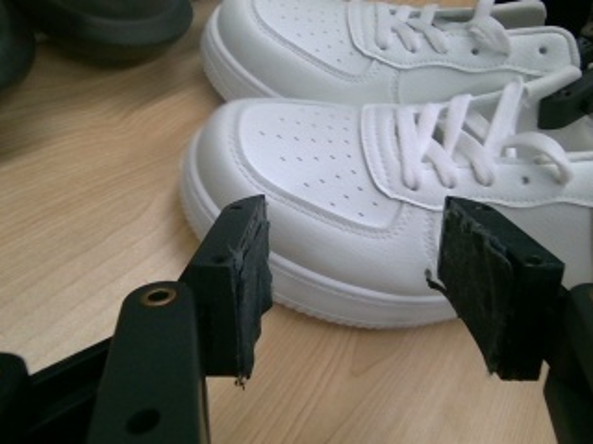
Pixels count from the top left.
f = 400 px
Determine whether pixel (71, 143) is positioned at a distance of less than 30 cm from the camera.
Yes
Give the depth of pixel (428, 30) relative to the camera. Give it in cm. Just the number.
21.9
Give me the range from the camera to pixel (580, 189). Give it in cm. Just the number.
17.1
So how much further back is pixel (393, 332) than pixel (241, 426), then in cm? Just the number.
4.7
How far off is pixel (506, 97) from whoever took this picture in cm? Just the number.
18.7
What's the distance between pixel (393, 332) and pixel (241, 426) in cm? Just the number.
9.2
Work out how far pixel (286, 330) is from the camera's viewpoint. Give it in cm. Just the number.
19.3
